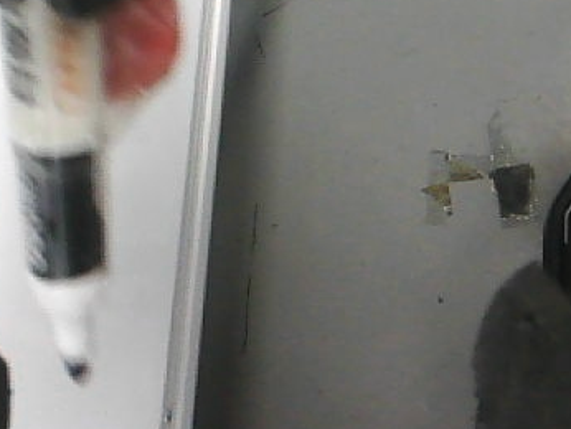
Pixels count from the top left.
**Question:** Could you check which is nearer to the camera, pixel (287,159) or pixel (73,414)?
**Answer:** pixel (73,414)

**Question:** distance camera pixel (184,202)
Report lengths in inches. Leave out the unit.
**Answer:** 15.4

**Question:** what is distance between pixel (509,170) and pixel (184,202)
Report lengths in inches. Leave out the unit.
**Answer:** 29.2

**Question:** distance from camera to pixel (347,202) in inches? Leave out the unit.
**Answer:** 43.5

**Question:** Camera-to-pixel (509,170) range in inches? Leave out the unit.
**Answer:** 41.5

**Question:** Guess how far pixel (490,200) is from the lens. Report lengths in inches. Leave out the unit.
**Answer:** 41.4

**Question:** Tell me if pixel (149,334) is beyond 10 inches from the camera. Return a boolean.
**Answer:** true

